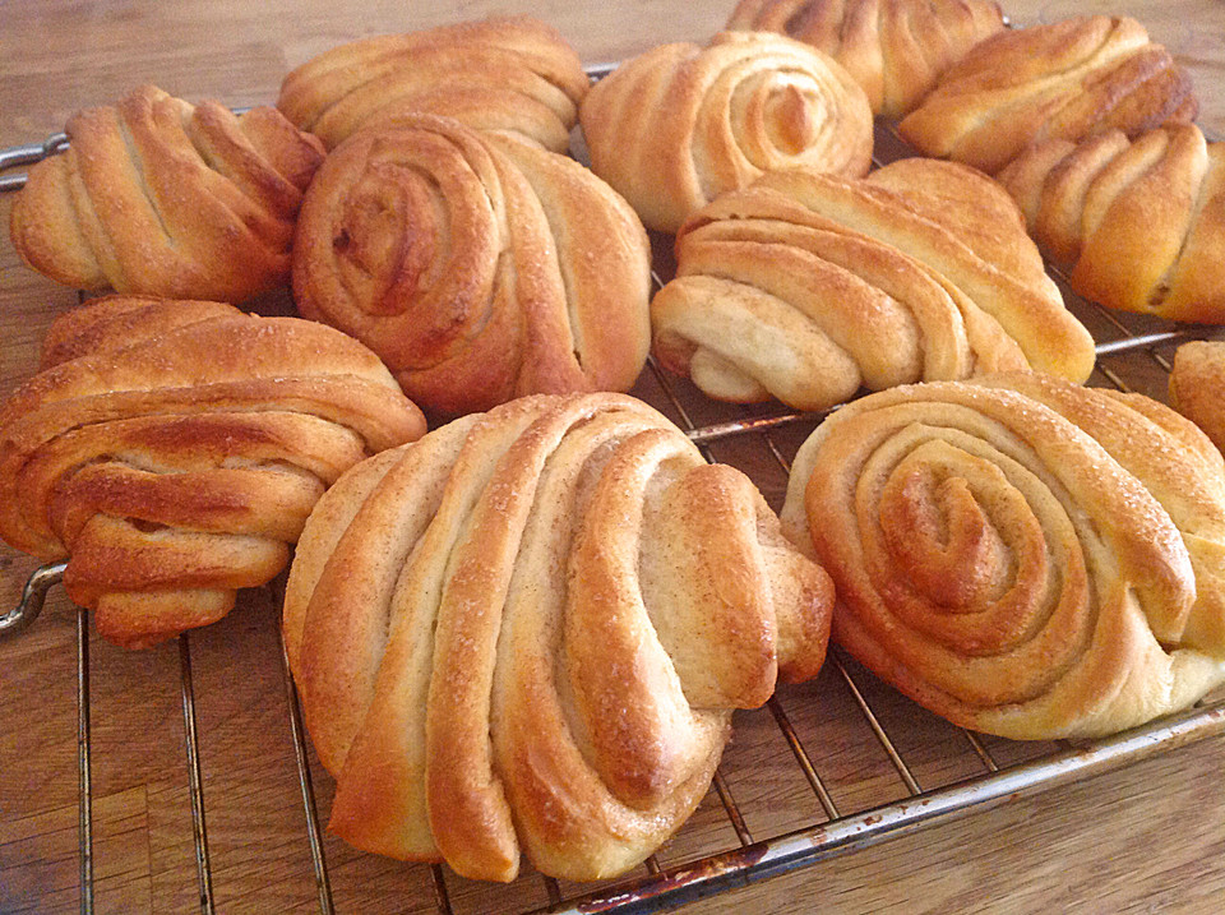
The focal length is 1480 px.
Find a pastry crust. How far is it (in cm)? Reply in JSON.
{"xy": [540, 636], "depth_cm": 25.7}
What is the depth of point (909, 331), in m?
0.327
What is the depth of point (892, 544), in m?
0.284
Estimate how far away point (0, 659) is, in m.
0.302
